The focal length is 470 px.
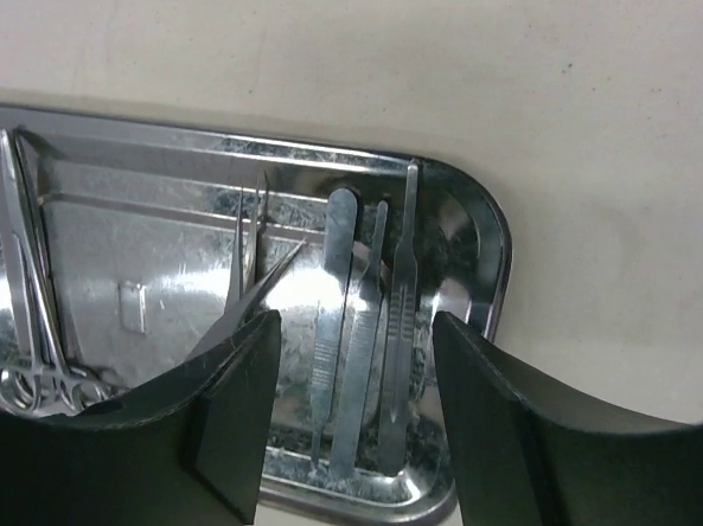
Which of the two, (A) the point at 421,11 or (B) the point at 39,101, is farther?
(B) the point at 39,101

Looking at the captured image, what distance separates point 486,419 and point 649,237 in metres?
0.106

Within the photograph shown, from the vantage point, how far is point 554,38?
141 mm

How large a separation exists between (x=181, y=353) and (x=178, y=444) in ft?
0.506

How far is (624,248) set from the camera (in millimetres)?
154

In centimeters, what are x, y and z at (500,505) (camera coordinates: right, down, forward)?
(2.5, 4.1, 7.8)

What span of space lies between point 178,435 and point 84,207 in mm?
168

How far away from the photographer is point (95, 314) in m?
0.216

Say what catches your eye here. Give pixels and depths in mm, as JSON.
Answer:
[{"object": "tray", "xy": [493, 249], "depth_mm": 161}]

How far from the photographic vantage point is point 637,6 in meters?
0.134

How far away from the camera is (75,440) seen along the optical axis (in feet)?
0.144

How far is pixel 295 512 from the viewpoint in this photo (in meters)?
0.224

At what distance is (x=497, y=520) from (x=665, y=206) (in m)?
0.120

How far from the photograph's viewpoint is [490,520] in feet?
0.274

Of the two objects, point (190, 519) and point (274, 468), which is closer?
point (190, 519)

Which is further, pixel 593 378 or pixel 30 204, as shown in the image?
pixel 30 204

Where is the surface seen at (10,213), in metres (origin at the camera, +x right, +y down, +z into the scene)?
(-0.152, -0.022, 0.209)

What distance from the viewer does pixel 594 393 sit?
0.171 m
